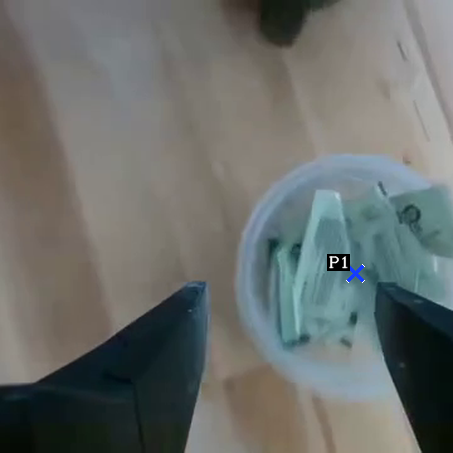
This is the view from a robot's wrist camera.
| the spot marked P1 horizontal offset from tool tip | 3.3 cm to the right |
